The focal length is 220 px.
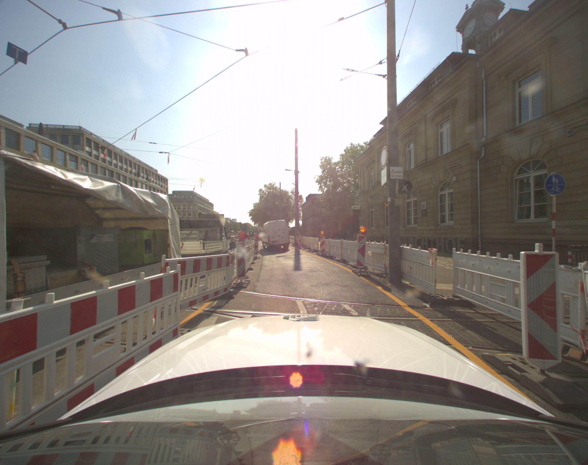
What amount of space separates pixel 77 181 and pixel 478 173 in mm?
67694

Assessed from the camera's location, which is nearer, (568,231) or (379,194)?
(568,231)

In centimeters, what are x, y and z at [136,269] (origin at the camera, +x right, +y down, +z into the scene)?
(-309, 73, 422)

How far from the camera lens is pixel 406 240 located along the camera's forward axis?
16633 mm

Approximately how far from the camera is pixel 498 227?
10938mm

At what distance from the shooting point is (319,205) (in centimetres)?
5467

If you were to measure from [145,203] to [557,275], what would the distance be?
22.0ft

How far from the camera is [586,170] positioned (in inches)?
311

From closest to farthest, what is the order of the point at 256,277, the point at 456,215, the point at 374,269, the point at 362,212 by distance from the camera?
the point at 256,277, the point at 374,269, the point at 456,215, the point at 362,212

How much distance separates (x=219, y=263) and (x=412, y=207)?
53.7ft

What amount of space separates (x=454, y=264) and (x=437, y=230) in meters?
11.2

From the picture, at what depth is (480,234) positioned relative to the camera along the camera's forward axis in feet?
38.3

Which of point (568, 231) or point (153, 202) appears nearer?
point (153, 202)

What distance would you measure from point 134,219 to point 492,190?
15290 mm

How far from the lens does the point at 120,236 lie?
449 centimetres

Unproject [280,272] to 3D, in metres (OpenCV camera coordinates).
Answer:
(-0.64, 1.51, 8.09)

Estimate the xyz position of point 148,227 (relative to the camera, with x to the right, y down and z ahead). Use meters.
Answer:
(-3.98, -0.09, 5.84)

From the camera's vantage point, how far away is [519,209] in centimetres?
1058

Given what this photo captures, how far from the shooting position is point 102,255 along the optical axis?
13.0 ft

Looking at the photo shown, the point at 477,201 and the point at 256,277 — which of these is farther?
the point at 477,201

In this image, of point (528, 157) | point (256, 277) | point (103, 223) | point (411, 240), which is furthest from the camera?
point (411, 240)

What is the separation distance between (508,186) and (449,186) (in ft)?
12.2

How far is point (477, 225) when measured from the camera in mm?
11890
